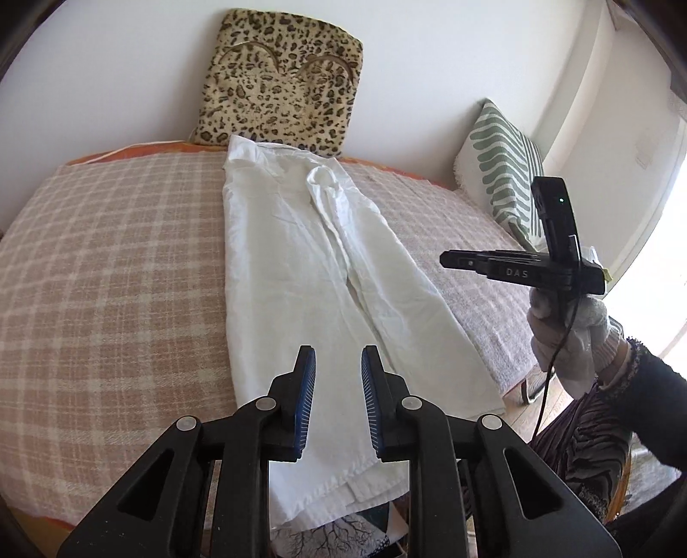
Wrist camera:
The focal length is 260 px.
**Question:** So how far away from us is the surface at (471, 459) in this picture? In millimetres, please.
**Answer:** 59mm

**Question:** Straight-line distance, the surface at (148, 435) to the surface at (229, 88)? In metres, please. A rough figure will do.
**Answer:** 0.59m

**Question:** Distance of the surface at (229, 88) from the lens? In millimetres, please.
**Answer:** 400mm

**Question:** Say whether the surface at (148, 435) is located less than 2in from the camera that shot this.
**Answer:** No

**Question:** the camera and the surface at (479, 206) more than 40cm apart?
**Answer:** Yes

